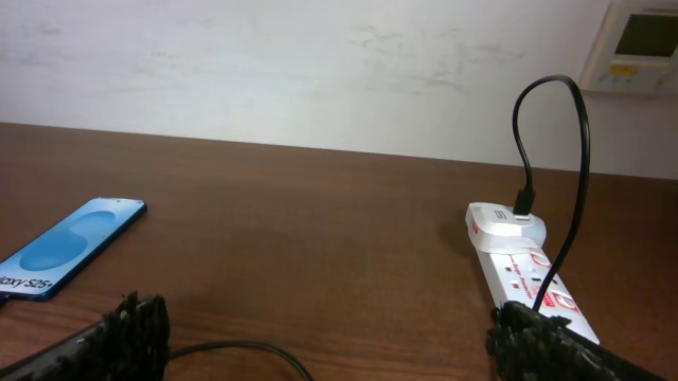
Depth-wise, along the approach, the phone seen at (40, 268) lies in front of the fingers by 7.4 in.
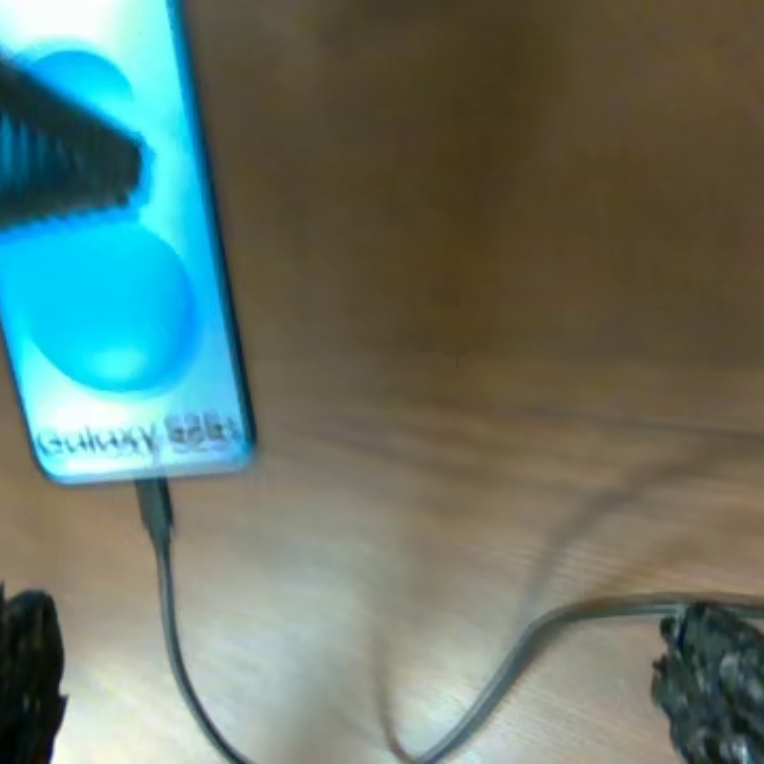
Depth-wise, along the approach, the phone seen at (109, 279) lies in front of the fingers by 5.1 in.
